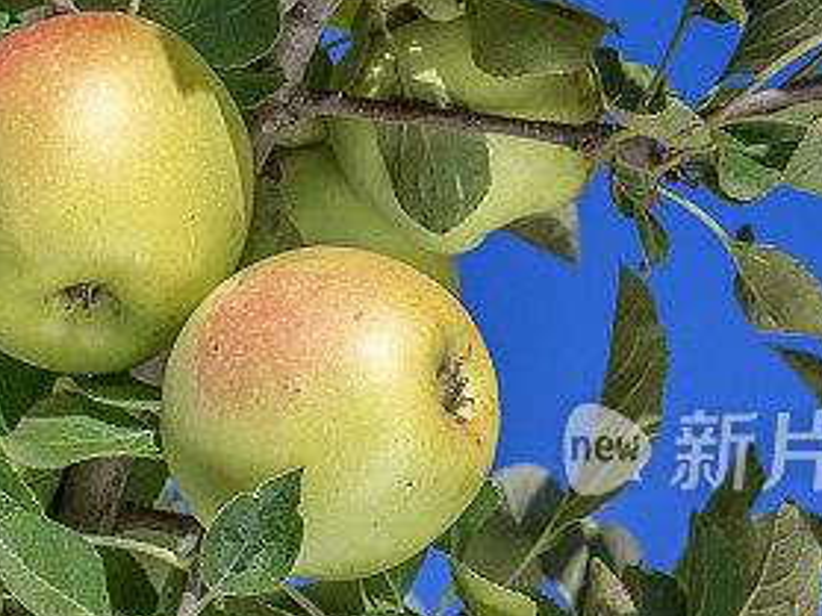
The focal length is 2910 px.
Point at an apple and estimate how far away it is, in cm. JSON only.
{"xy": [86, 190], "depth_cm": 58.4}
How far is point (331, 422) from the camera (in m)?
0.57
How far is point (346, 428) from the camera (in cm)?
56.8
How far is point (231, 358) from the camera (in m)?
0.57
